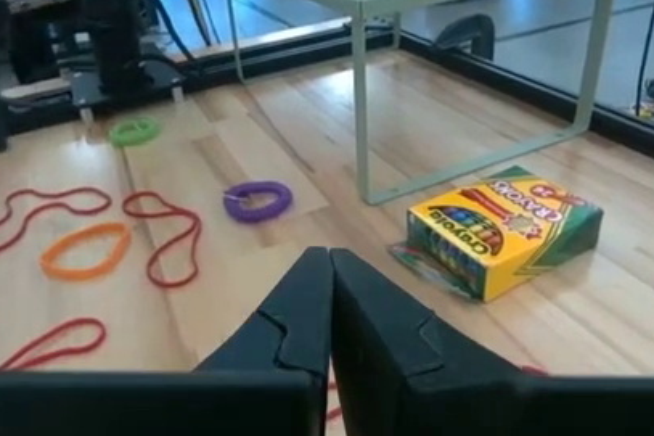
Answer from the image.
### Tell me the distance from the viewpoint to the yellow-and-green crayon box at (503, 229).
12.4 inches

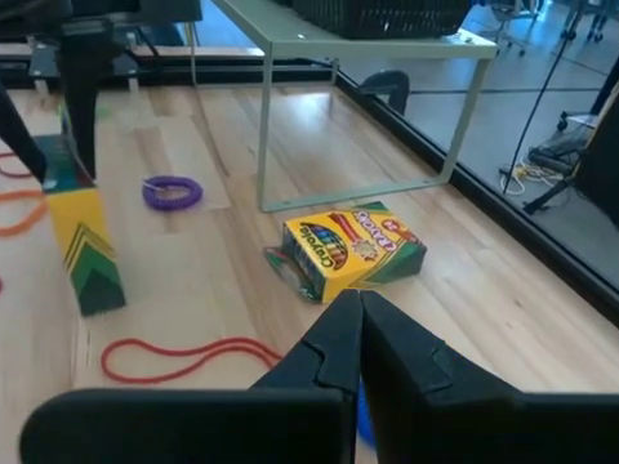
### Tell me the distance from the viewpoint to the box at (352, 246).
13.0 inches

